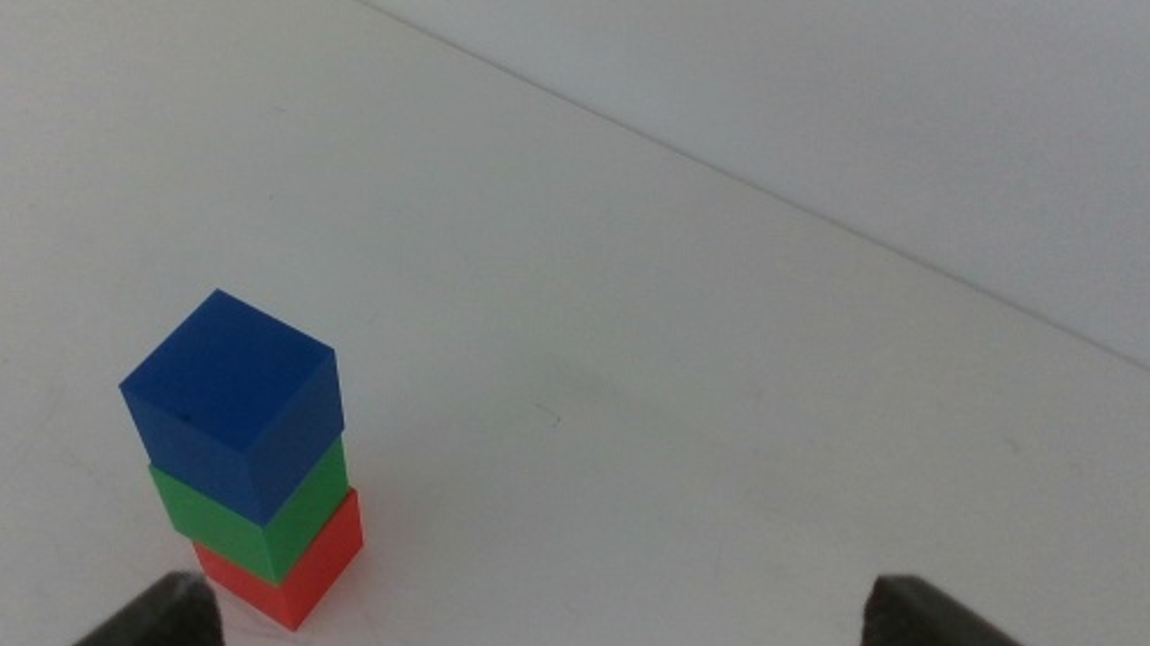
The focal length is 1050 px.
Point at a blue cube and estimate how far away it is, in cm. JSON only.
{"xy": [235, 386], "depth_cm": 35.0}
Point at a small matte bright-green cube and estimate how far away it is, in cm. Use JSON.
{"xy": [261, 547], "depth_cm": 38.9}
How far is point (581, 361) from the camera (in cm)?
54.6
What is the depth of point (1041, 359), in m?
0.562
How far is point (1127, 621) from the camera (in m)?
0.474
